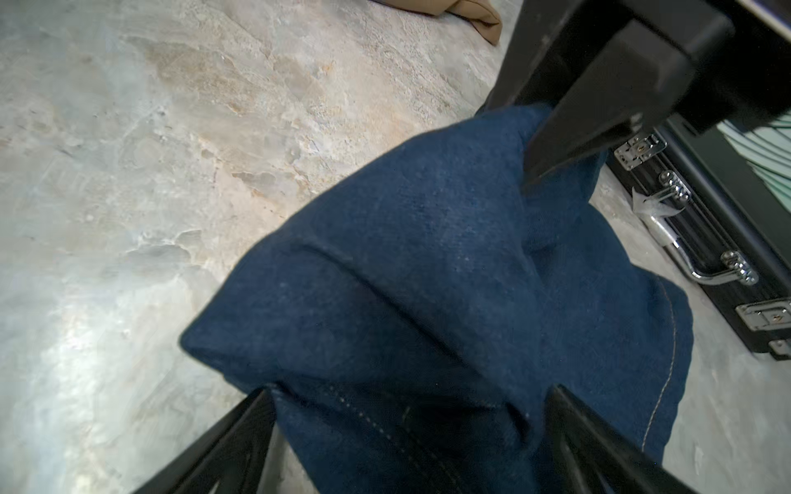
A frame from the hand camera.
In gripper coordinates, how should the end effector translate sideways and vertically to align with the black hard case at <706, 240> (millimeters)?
right 313 mm, down 34 mm

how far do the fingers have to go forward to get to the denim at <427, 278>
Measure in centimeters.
approximately 1.4 cm

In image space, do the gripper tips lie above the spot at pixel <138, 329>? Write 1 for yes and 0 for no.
0

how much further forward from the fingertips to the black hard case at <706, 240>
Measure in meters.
approximately 0.196 m

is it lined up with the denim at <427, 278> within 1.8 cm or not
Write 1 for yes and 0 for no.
0

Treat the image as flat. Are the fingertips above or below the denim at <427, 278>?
below

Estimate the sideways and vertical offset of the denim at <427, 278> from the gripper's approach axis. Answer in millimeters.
right 9 mm, up 38 mm

